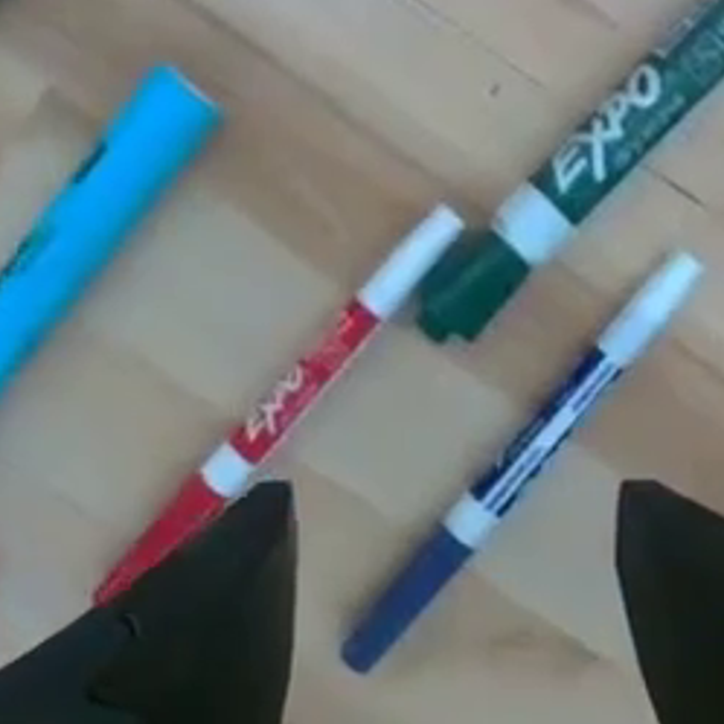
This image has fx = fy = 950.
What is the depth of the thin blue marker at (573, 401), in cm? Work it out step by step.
Real span ~ 13.7 cm
Edges: (347, 665), (695, 259)
Span in the image = sqrt((695 - 347)**2 + (665 - 259)**2) = 535 px
Distance = focal length * real span / span in the image = 950 * 13.7 / 535 = 24.3 cm
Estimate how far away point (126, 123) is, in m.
0.209
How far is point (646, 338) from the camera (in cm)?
22.8
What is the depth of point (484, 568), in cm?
24.9
